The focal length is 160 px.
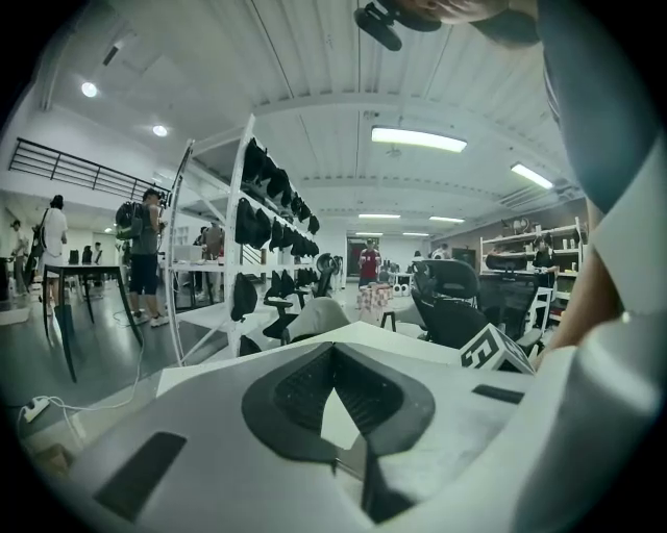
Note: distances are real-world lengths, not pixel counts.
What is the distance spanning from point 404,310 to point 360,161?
2.631 metres

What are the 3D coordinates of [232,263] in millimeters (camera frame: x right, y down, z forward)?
(-522, -15, 745)

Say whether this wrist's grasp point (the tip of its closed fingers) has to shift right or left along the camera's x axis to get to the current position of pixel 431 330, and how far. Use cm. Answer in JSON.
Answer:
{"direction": "right", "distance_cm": 51.2}

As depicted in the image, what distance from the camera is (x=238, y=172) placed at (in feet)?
2.328

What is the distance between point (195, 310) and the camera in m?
1.004

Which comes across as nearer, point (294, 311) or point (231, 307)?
point (231, 307)

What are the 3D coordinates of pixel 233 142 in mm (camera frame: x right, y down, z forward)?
(-649, -824, 772)

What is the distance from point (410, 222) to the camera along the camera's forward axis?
4.254 meters

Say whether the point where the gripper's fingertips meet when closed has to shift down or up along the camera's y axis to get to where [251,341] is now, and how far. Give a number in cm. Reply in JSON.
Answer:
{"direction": "down", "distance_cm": 39.5}

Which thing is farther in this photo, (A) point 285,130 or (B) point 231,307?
(A) point 285,130

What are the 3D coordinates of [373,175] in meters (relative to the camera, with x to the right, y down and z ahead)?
(0.861, -1.932, 2.989)

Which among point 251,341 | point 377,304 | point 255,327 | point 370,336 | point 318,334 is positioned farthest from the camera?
point 377,304

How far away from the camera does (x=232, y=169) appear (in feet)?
3.550

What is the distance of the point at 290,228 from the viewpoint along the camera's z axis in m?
1.416

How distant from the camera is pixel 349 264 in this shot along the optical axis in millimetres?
4468

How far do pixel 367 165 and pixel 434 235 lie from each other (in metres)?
3.164

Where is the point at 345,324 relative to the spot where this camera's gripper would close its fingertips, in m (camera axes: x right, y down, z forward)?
(0.087, 0.377, 1.023)

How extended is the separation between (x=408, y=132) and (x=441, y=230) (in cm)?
376.8

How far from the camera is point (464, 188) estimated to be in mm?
2813

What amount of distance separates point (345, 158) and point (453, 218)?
359.9 cm

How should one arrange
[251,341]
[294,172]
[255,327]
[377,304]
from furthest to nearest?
1. [294,172]
2. [377,304]
3. [255,327]
4. [251,341]

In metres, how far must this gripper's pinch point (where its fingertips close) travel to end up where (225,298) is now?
0.835

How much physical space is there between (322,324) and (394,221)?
4.056 meters

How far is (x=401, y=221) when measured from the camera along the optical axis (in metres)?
4.278

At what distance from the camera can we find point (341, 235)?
4524 mm

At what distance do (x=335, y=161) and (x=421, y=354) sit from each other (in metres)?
3.112
